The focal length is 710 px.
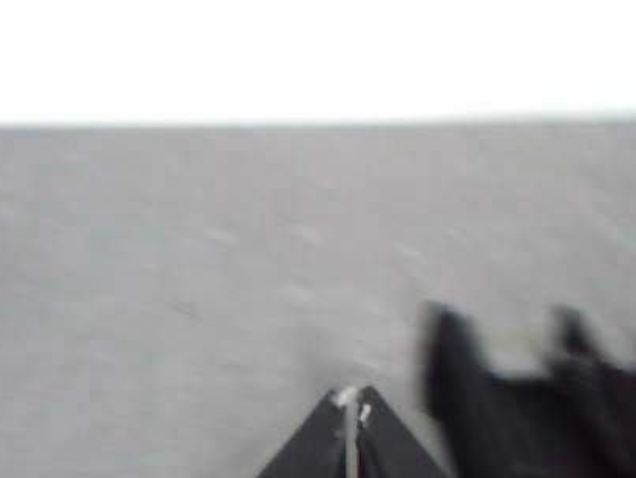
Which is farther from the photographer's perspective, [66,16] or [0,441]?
[66,16]

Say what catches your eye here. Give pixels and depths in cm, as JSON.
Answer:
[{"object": "rack", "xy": [624, 445], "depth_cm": 34.6}]

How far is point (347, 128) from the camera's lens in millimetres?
730

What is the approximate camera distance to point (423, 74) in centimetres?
73.0

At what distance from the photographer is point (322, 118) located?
743 mm

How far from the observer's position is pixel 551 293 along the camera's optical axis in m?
0.52

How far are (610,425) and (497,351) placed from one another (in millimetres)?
119

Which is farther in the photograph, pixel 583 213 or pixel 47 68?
pixel 47 68

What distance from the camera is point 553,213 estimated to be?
61.1 centimetres

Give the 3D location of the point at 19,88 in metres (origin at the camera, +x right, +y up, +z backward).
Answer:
(-0.282, 0.142, -0.694)

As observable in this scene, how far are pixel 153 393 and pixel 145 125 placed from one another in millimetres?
360

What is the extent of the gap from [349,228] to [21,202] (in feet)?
0.89

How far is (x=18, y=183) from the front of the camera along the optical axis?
63.0 cm

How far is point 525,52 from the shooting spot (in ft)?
2.38

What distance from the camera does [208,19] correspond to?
674 mm

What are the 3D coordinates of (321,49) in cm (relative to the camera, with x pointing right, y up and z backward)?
(0.3, 18.6, -70.2)

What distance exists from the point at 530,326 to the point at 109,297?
11.65 inches

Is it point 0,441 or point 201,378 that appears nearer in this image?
point 0,441
